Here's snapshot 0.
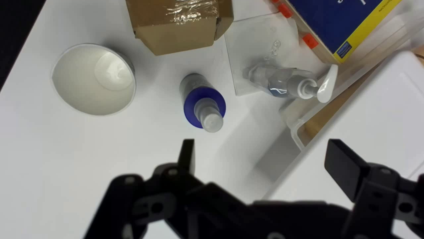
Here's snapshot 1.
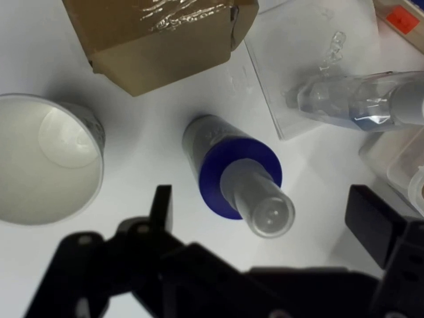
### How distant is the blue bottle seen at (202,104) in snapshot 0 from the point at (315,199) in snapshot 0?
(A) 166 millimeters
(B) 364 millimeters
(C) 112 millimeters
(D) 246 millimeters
D

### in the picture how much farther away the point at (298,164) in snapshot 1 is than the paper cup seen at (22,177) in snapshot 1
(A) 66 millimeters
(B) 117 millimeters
B

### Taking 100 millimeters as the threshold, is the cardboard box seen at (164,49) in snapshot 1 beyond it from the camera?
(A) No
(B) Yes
B

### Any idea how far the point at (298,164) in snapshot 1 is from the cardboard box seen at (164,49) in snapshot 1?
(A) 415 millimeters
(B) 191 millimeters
B

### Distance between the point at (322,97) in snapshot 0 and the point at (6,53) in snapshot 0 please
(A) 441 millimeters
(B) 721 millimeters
A

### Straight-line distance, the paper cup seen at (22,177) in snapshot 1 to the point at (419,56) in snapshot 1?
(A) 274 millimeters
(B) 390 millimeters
B

